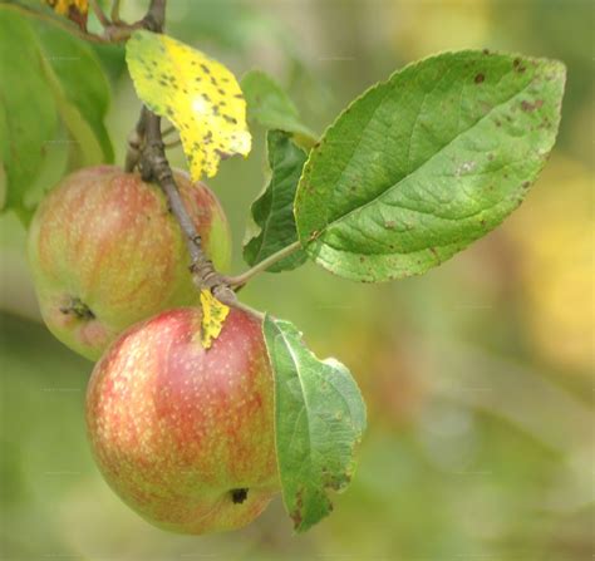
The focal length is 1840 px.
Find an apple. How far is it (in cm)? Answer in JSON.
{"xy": [187, 421], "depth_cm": 52.9}
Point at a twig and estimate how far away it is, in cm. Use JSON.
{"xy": [177, 206], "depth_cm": 57.3}
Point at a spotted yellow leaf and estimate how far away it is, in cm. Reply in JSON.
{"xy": [191, 98], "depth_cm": 54.5}
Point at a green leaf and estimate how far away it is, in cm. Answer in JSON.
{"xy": [428, 162], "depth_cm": 52.2}
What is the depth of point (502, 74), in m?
0.51
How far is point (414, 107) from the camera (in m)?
0.52
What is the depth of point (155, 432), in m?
0.53
